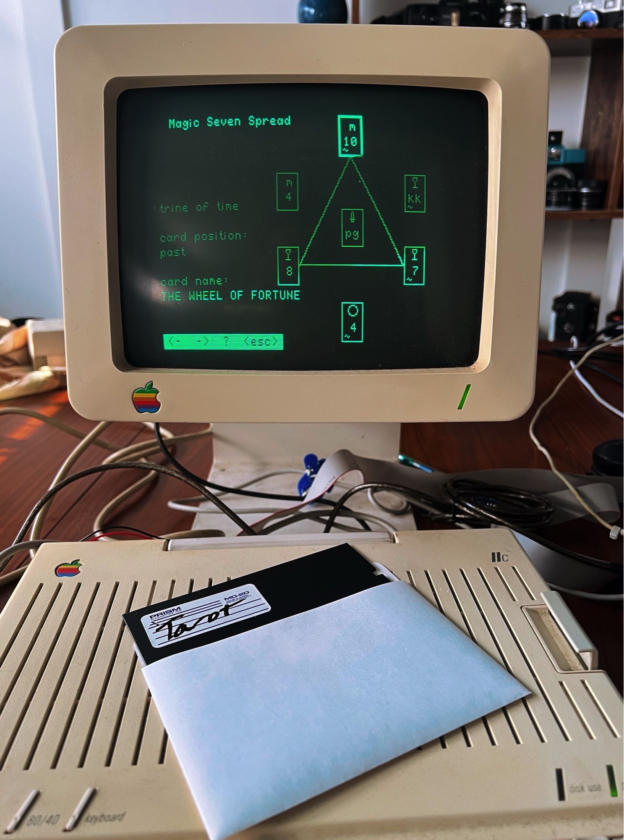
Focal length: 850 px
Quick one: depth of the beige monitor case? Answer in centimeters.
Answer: approx. 40.1 centimetres
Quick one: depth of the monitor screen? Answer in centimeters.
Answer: approx. 42.5 centimetres
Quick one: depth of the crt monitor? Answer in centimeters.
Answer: approx. 42.5 centimetres
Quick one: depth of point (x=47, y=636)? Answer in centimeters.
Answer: approx. 34.2 centimetres
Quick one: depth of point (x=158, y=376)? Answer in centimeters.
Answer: approx. 42.5 centimetres
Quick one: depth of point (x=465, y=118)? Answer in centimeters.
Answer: approx. 41.5 centimetres
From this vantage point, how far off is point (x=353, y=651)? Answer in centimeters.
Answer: approx. 33.1 centimetres
